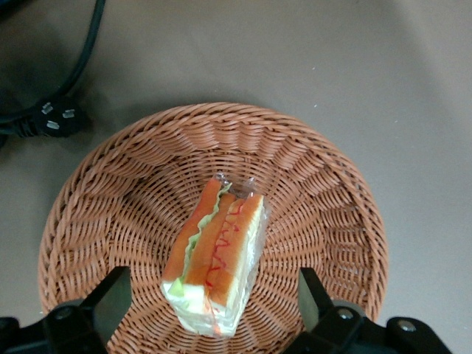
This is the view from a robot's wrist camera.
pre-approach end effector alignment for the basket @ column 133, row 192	84 mm left, 25 mm up
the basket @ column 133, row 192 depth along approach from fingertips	107 mm
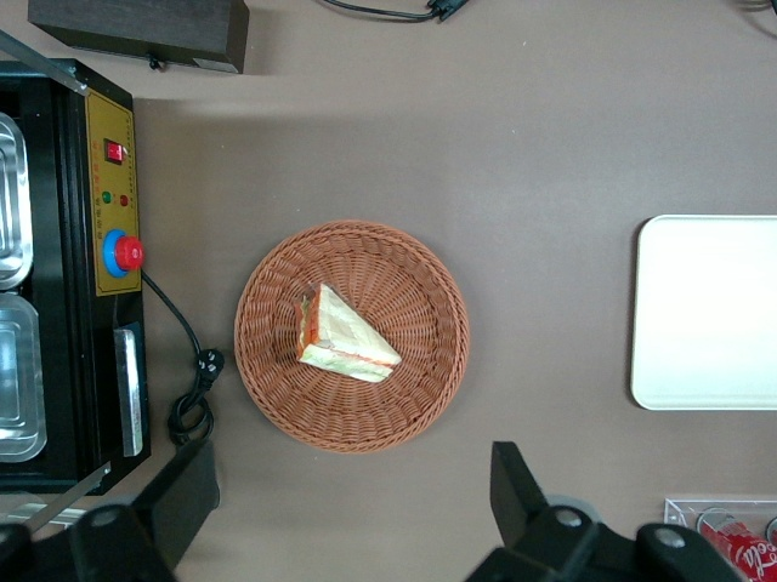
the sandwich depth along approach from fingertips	366 mm
